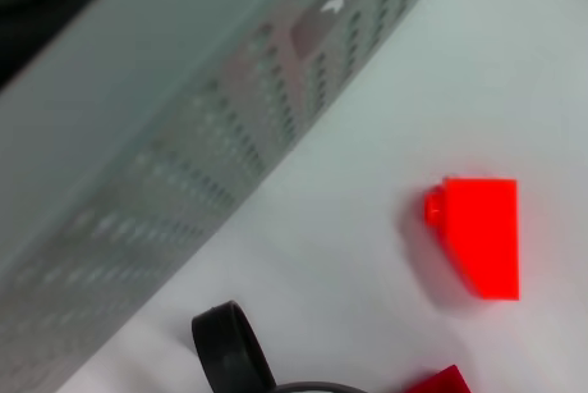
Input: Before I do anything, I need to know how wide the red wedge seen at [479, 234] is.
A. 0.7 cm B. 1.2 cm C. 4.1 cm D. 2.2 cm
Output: D.
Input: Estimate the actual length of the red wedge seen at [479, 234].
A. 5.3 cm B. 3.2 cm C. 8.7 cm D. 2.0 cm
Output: B.
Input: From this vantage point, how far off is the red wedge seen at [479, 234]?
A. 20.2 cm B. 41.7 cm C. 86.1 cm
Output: A.
